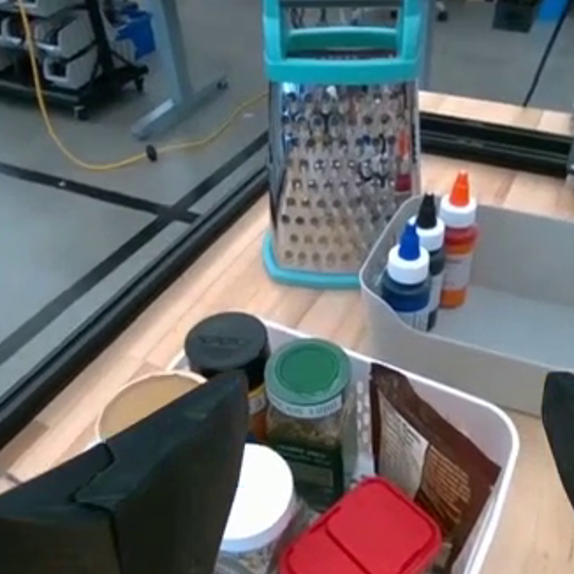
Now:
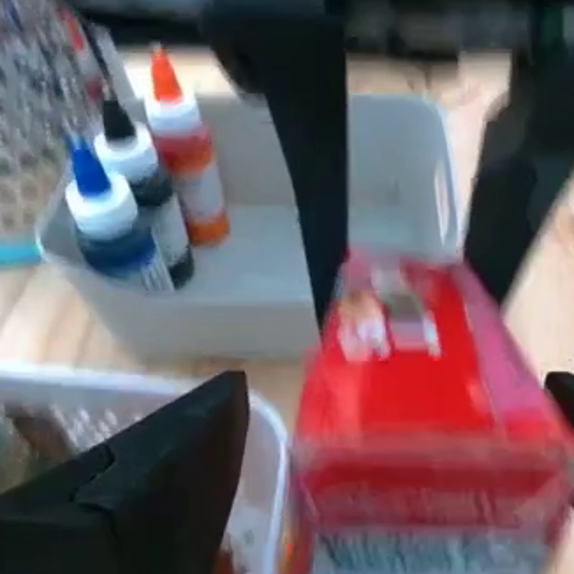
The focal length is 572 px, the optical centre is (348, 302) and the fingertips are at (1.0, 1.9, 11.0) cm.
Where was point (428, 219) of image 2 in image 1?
out of view
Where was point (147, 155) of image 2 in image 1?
[438, 238]
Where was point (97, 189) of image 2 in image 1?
[411, 254]
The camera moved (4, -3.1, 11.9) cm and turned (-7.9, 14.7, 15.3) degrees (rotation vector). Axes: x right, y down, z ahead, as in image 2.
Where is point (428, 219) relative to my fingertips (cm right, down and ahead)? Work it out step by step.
Same point in image 1: out of view, so can't triangulate
Depth by eye ~ 34.4 cm
Right of the camera = (x - centre x) * depth / focal length = (428 - 348) * 34.4 / 572 = 4.8 cm
Down from the camera = (y - centre y) * depth / focal length = (219 - 302) * 34.4 / 572 = -5.0 cm
From the fingertips = (right, down, depth) - fingertips = (4.8, -5.0, 34.4) - (1.0, 1.9, 11.0) = (3.8, -6.9, 23.4) cm
Would closing now pinch that exact spot? no
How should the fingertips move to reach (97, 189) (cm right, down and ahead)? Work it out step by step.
Same point in image 1: (411, 254)
Lens distortion: small
Without the rotation = (411, 254) rotated by (7.9, -14.7, -15.3) degrees = (238, 177)
Shift in x = 238 - 97 = 141 px
Pixels from centre = 238 - 348 = -110 px
Depth = (focal length * move right - pixels from centre * move ahead) / shift = (572 * 4 - (-110) * 11.9) / 141 = (2288 - (-1309)) / 141 = 3597 / 141 = 25.5 cm
Right of the camera = (x - centre x) * depth / focal length = (97 - 348) * 25.5 / 572 = -11.2 cm
Down from the camera = (y - centre y) * depth / focal length = (189 - 302) * 25.5 / 572 = -5.0 cm
From the fingertips = (right, down, depth) - fingertips = (-11.2, -5.0, 25.5) - (1.0, 1.9, 11.0) = (-12.2, -6.9, 14.5) cm
Would closing now pinch that exact spot? no
